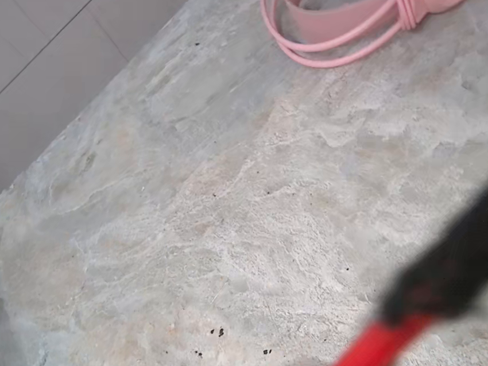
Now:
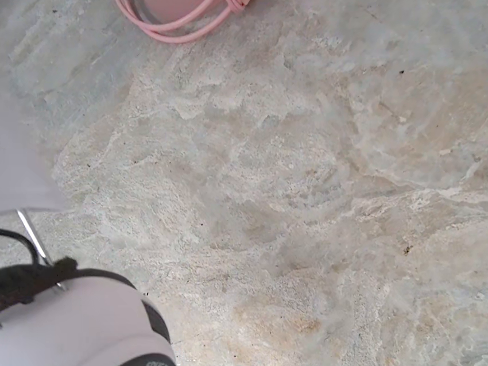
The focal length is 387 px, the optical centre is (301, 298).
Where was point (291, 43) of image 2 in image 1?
[470, 63]
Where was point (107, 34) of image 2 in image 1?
[250, 63]
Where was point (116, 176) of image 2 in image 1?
[245, 207]
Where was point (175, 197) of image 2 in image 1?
[315, 234]
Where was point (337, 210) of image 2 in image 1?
out of view
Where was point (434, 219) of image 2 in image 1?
out of view
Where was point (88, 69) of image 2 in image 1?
[226, 97]
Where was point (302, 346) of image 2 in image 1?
out of view
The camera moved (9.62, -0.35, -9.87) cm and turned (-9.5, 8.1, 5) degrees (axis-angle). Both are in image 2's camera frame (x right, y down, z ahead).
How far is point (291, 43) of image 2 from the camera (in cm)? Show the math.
In image 1: (470, 63)
Lens distortion: small, but non-square pixels can throw off triangulation
Depth by eye ≈ 42.9 cm
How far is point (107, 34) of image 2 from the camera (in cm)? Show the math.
In image 1: (250, 63)
Lens distortion: small, but non-square pixels can throw off triangulation
Depth by eye ≈ 46.9 cm
